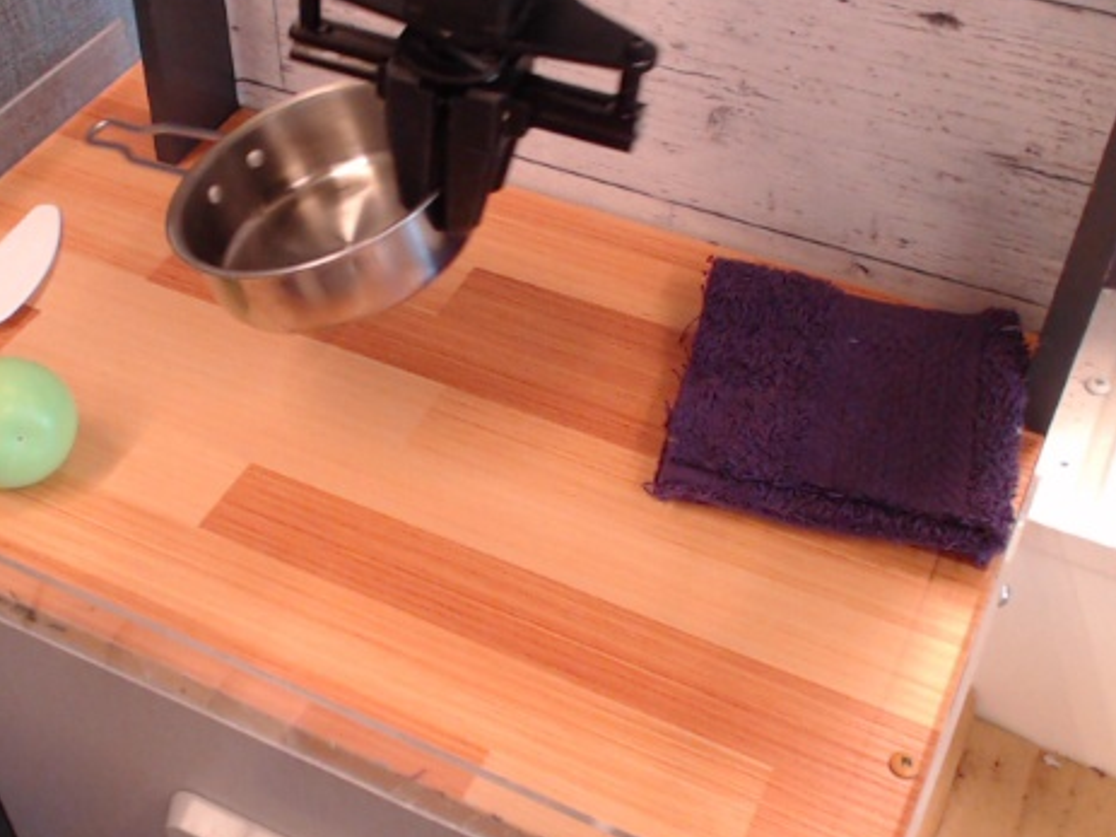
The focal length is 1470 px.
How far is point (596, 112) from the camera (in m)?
0.391
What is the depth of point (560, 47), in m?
0.378
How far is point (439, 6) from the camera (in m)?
0.377
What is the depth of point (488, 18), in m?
0.374
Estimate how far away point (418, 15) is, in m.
0.382
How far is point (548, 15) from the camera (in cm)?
38.7
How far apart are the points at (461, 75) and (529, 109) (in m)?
0.021
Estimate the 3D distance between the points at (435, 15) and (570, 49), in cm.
3.6
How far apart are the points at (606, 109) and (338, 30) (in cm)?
7.9
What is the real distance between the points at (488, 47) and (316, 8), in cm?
5.5
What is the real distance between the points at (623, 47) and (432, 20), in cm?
5.0
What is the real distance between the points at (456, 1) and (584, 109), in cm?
4.5
